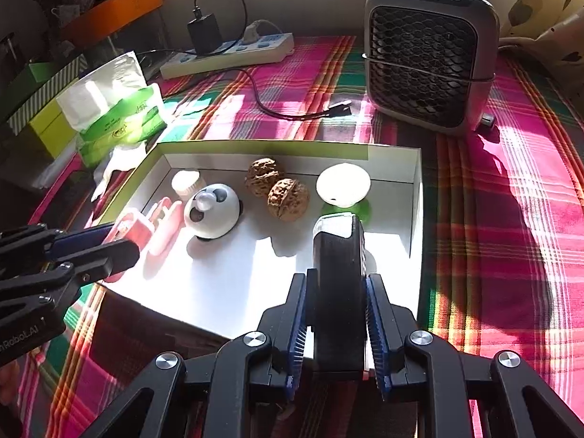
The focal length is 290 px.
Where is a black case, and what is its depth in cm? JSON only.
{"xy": [338, 251], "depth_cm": 11.1}
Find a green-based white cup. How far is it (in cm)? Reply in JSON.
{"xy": [343, 185], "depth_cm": 18.3}
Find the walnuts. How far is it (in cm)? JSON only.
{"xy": [287, 200], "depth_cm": 19.6}
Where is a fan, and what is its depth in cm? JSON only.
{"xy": [430, 57], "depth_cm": 20.2}
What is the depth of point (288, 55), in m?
0.419
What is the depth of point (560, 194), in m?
0.200
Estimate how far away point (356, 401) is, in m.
0.134
